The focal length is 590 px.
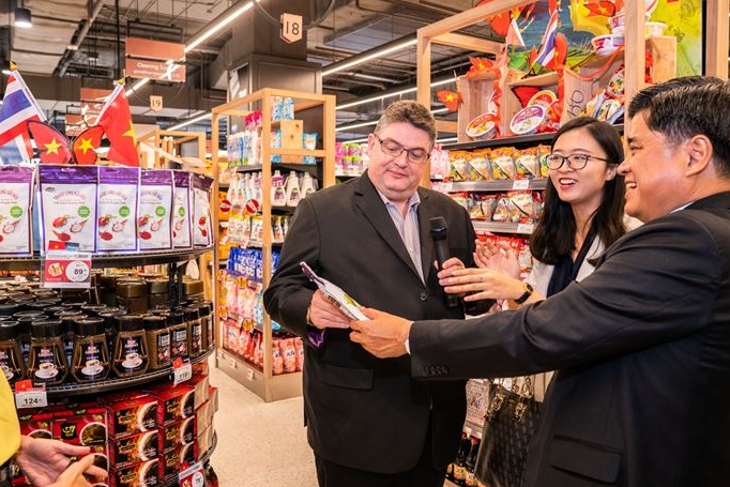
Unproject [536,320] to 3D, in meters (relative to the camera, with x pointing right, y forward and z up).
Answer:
(0.40, 1.38, -0.18)

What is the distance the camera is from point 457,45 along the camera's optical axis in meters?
3.86

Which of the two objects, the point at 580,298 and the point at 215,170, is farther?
the point at 215,170

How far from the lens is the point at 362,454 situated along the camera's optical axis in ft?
6.58

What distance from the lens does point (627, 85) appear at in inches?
98.0

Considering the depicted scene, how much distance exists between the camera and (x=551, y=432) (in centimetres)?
144

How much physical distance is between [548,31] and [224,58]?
47.5ft

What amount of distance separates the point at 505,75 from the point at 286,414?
3.32 metres

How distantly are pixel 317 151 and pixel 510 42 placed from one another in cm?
242

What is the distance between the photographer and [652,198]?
1412 millimetres

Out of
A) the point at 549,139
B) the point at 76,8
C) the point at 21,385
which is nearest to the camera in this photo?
the point at 21,385

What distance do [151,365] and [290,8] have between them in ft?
25.2

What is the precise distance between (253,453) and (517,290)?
295cm

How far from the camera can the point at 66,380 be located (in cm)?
221

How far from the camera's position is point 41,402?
209cm

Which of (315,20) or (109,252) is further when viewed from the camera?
(315,20)

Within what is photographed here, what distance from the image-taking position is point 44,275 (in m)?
2.12

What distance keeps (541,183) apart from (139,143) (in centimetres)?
713

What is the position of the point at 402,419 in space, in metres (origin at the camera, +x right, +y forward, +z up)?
(0.13, 2.02, -0.60)

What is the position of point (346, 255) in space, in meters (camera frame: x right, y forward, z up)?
(-0.07, 2.08, -0.04)

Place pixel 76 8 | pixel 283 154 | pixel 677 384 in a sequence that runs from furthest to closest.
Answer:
pixel 76 8 → pixel 283 154 → pixel 677 384

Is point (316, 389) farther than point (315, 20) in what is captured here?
No

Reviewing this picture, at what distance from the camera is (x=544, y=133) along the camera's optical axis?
9.77ft
